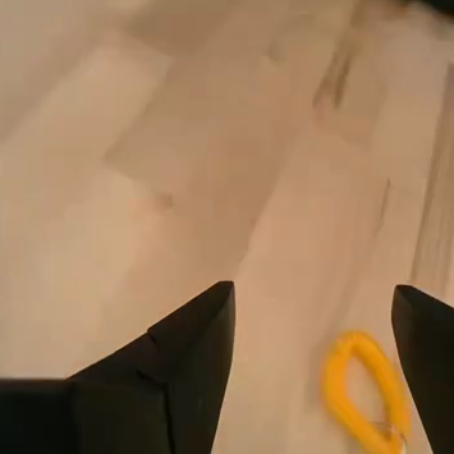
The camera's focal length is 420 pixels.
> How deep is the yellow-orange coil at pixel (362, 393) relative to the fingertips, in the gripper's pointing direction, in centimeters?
Moving straight along its axis, the tool tip reaches the level of the yellow-orange coil at pixel (362, 393) after 6 centimeters.
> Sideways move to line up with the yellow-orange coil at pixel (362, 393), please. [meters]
To line the gripper up with the yellow-orange coil at pixel (362, 393), it needs to move 0.03 meters right.
